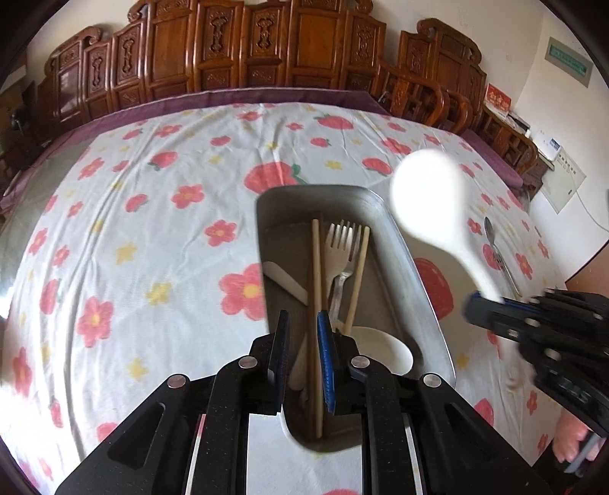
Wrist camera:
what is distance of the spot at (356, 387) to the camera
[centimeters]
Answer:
6.8 centimeters
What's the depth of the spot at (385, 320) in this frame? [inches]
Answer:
8.0 inches
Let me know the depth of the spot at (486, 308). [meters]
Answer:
0.109 meters
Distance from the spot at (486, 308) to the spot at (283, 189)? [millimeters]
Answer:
187 millimeters
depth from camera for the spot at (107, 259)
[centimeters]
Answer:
19.7 centimeters
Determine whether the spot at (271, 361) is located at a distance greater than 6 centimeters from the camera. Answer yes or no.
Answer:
yes
